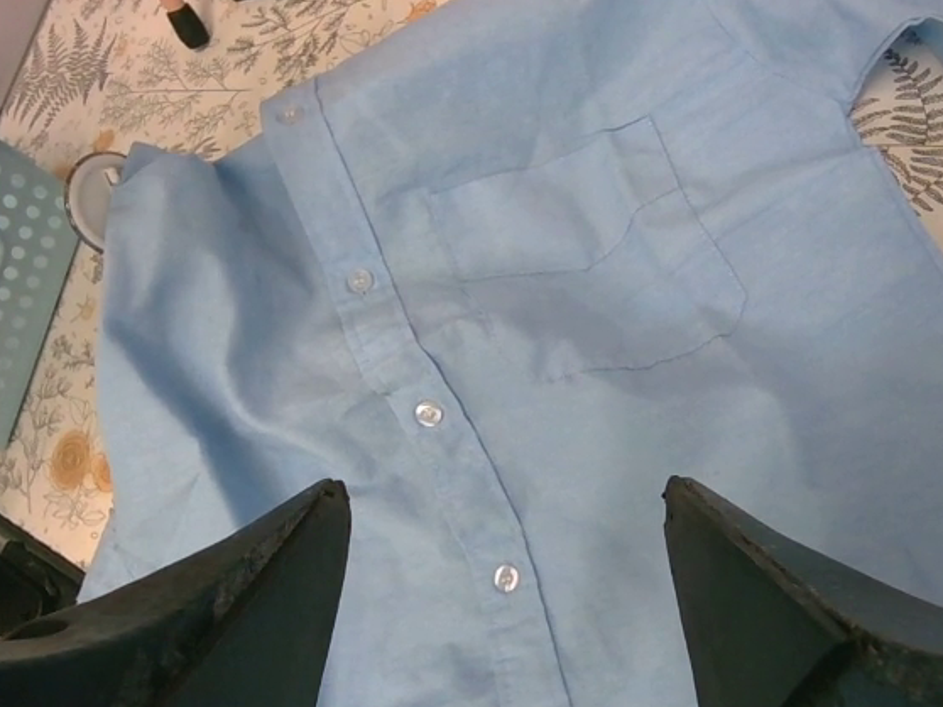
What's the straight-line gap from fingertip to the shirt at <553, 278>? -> The shirt at <553, 278> sits 20.8cm from the gripper's fingertips.
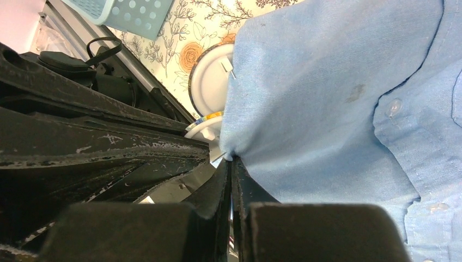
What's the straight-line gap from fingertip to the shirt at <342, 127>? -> The shirt at <342, 127> sits 7.8cm from the gripper's fingertips.
